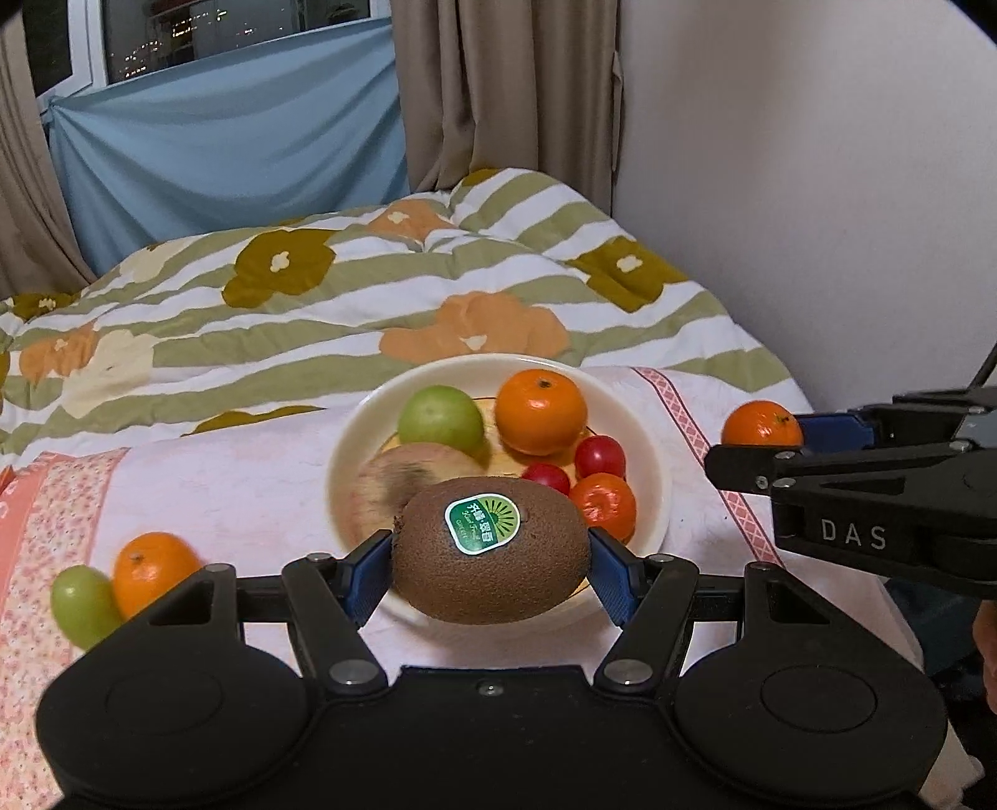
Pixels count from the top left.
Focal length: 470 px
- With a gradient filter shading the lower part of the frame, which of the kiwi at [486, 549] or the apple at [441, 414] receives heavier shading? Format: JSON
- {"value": "the kiwi"}
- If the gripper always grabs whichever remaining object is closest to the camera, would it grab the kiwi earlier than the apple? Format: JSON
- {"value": "yes"}
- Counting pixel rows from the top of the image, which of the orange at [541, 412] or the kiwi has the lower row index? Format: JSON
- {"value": "the orange"}
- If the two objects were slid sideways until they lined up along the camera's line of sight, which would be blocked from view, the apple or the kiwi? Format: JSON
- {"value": "the apple"}
